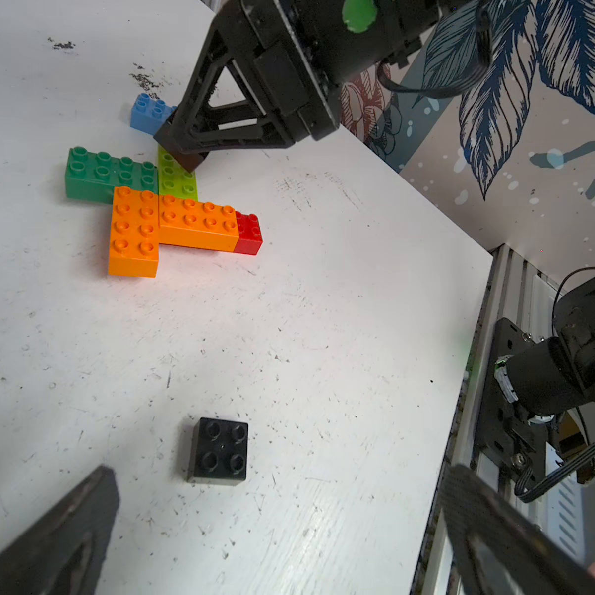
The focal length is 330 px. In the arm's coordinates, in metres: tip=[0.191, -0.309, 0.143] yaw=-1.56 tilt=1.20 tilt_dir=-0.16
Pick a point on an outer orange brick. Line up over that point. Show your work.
Outer orange brick: at (193, 224)
Where the gripper would land: (186, 533)
Gap right in the picture ≈ -0.036 m (measured in the arm's xy plane; from this camera angle, the point appears right of the landing spot)
Gap up in the picture ≈ 0.183 m
Picture right, in the arm's axes = (cos(yaw), sin(yaw)) = (cos(-1.56), sin(-1.56)) = (0.011, -1.000)
Picture up, in the arm's axes = (-sin(yaw), cos(yaw)) = (1.000, 0.011)
Move = gap right × picture right + gap up × picture up = -0.036 × (0.011, -1.000) + 0.183 × (1.000, 0.011) = (0.183, 0.038) m
Goal = tip + move = (0.191, -0.309) + (0.183, 0.038) = (0.374, -0.271) m
Distance to move = √(0.183² + 0.038²) = 0.187 m
Lined up to begin with (within 0.02 m)? 0.187 ≥ 0.02, so no
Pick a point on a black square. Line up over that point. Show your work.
Black square: at (219, 439)
Where the gripper would land: (186, 533)
Gap right in the picture ≈ 0.008 m
Gap up in the picture ≈ 0.043 m
Picture right, in the arm's axes = (cos(yaw), sin(yaw)) = (cos(-1.56), sin(-1.56)) = (0.011, -1.000)
Picture up, in the arm's axes = (-sin(yaw), cos(yaw)) = (1.000, 0.011)
Move = gap right × picture right + gap up × picture up = 0.008 × (0.011, -1.000) + 0.043 × (1.000, 0.011) = (0.043, -0.008) m
Goal = tip + move = (0.191, -0.309) + (0.043, -0.008) = (0.234, -0.317) m
Distance to move = √(0.043² + (-0.008)²) = 0.044 m
Lined up to begin with (within 0.02 m)? 0.044 ≥ 0.02, so no
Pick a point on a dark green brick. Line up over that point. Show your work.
Dark green brick: at (97, 172)
Where the gripper would land: (186, 533)
Gap right in the picture ≈ -0.111 m
Gap up in the picture ≈ 0.200 m
Picture right, in the arm's axes = (cos(yaw), sin(yaw)) = (cos(-1.56), sin(-1.56)) = (0.011, -1.000)
Picture up, in the arm's axes = (-sin(yaw), cos(yaw)) = (1.000, 0.011)
Move = gap right × picture right + gap up × picture up = -0.111 × (0.011, -1.000) + 0.200 × (1.000, 0.011) = (0.199, 0.113) m
Goal = tip + move = (0.191, -0.309) + (0.199, 0.113) = (0.390, -0.196) m
Distance to move = √(0.199² + 0.113²) = 0.229 m
Lined up to begin with (within 0.02 m)? 0.229 ≥ 0.02, so no
